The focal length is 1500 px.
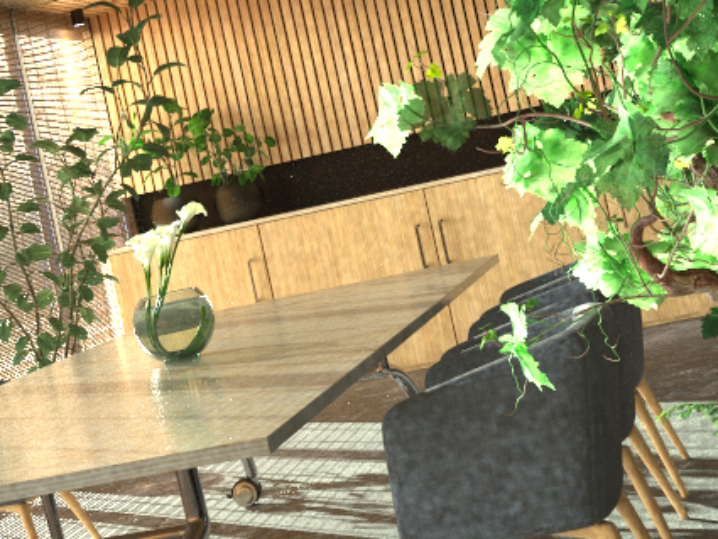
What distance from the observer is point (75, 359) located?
6479 mm

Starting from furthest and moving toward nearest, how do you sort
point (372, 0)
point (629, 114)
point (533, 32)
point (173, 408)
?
1. point (372, 0)
2. point (173, 408)
3. point (533, 32)
4. point (629, 114)

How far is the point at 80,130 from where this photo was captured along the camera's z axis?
9.20m

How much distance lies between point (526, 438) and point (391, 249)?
6.61m

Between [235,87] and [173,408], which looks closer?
[173,408]

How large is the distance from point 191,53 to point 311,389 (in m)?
7.77

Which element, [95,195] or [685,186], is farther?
[95,195]

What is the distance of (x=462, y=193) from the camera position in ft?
34.2

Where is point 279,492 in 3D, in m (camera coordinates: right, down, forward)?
(-0.39, 1.08, 7.48)

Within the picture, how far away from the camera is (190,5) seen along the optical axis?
11.3 metres

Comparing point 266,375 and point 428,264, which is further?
point 428,264

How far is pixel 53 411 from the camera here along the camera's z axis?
472 centimetres

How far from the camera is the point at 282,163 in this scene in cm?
1150

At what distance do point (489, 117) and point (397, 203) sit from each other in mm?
8974

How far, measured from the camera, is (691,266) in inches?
96.0

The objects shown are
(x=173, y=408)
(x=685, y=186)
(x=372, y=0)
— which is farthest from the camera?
(x=372, y=0)

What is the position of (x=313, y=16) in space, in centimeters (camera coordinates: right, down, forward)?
(-34, -190, 1115)

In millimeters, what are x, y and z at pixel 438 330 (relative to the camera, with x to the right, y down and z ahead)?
(556, 418, 10555)

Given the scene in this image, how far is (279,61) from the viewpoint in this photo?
11.2 meters

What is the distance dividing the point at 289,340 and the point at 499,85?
19.5ft

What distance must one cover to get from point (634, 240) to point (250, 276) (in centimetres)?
862

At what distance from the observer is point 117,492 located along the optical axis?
847cm

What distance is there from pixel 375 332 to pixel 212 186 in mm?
6871
